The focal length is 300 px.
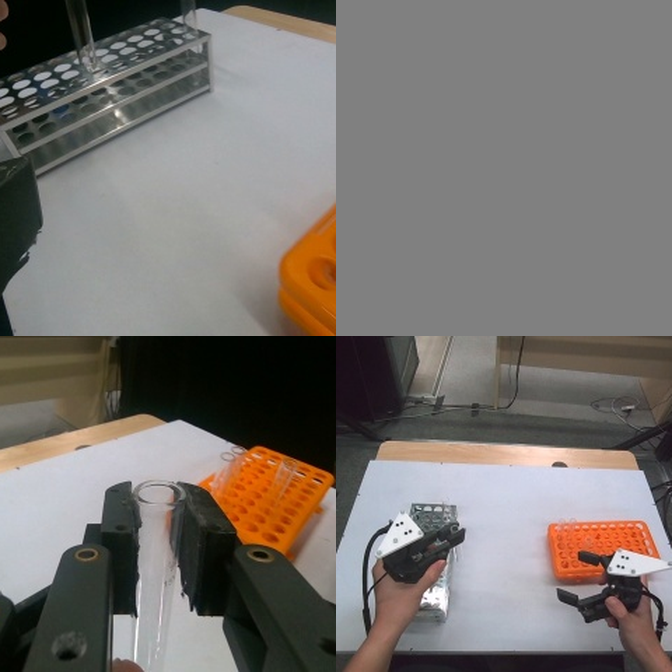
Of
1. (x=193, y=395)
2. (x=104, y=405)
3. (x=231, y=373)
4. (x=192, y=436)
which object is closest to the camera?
(x=192, y=436)

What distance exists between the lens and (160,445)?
1.883 feet

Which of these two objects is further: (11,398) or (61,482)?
(11,398)

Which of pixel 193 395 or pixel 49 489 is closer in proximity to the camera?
pixel 49 489

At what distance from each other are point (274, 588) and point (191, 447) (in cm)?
54.4

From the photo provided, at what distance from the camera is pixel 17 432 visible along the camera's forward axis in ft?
6.209

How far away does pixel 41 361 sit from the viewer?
4.876 feet

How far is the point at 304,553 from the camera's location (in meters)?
0.400

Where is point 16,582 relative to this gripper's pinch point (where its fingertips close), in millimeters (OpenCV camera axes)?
(-137, 69, 156)

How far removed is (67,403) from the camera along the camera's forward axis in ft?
6.761

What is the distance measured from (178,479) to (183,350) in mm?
1121

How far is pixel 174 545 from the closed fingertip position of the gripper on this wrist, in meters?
0.020

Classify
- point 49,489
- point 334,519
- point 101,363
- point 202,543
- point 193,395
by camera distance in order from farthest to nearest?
point 101,363
point 193,395
point 334,519
point 49,489
point 202,543

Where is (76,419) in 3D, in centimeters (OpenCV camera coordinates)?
(-64.5, -59.6, 205.7)

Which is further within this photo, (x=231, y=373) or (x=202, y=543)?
(x=231, y=373)

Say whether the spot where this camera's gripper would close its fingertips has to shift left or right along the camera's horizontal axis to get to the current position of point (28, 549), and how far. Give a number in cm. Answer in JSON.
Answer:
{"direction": "left", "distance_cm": 14.1}

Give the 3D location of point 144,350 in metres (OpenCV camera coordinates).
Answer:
(-0.109, -0.705, 1.387)

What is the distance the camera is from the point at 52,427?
204.5 cm

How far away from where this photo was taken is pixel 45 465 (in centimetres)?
44.4

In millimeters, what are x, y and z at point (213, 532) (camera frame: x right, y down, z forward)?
(11, 7, 79)

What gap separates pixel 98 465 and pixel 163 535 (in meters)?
0.404

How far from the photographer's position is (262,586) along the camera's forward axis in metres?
0.065

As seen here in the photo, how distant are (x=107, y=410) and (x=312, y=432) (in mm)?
1251

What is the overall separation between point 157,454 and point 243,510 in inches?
8.91

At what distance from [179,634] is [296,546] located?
21.3 centimetres

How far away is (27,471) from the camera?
16.63 inches

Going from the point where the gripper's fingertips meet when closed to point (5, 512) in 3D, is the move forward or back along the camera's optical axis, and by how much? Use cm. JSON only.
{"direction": "forward", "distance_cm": 22.8}
